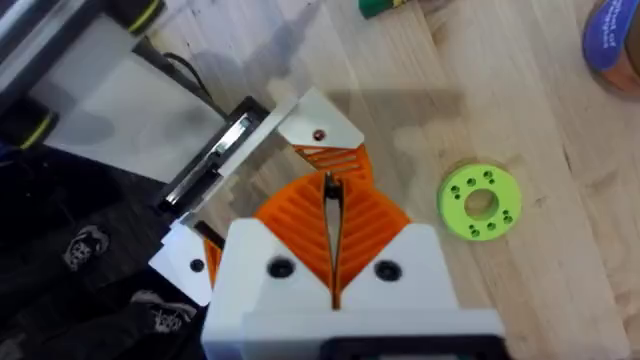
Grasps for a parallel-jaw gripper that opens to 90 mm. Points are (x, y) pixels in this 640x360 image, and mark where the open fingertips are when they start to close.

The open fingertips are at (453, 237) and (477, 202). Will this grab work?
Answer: Yes

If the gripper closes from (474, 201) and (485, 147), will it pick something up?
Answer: Yes

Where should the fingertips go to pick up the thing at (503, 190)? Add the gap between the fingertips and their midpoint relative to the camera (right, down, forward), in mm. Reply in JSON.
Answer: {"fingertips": [[450, 234], [458, 159]], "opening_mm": 90, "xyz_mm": [150, 27, 421]}

